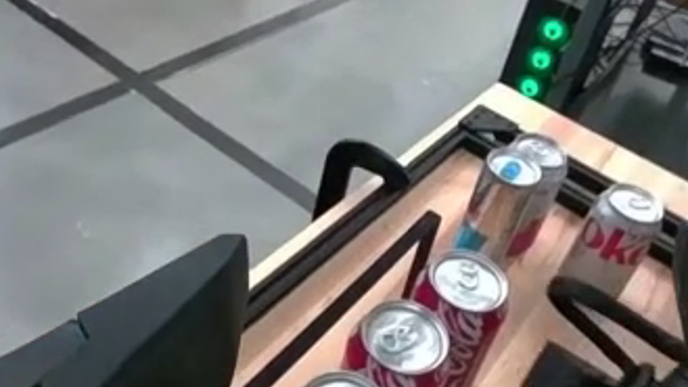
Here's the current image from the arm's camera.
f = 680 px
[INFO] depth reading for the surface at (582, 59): 2.11 metres
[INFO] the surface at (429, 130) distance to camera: 2.42 metres
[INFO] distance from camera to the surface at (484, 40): 3.02 metres
